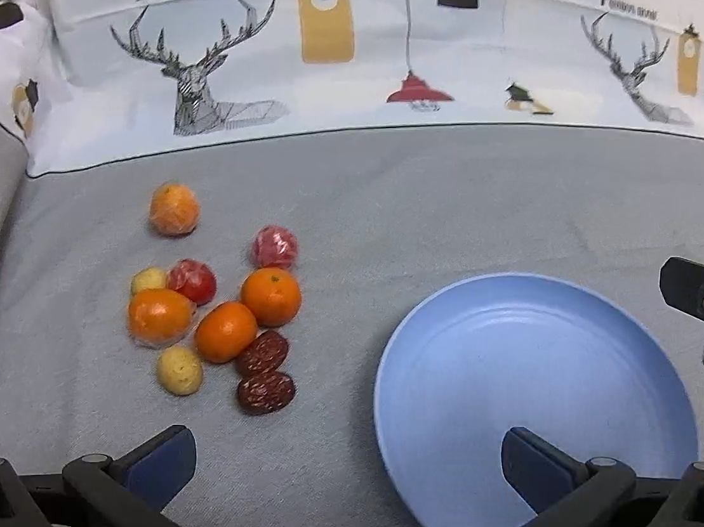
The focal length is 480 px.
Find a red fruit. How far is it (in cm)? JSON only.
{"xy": [191, 278], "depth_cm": 28.9}
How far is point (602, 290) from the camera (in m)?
0.325
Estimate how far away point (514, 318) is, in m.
0.292
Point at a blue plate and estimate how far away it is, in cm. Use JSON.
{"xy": [498, 352], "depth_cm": 28.1}
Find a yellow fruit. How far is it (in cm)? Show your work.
Location: (180, 372)
Endpoints: (179, 345), (179, 395)
Size in the image = 395 - 345 = 50 px
Real size ≈ 2.8 cm
Distance = focal length * real size / size in the image = 480 * 2.8 / 50 = 26.9 cm
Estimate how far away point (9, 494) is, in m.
0.068
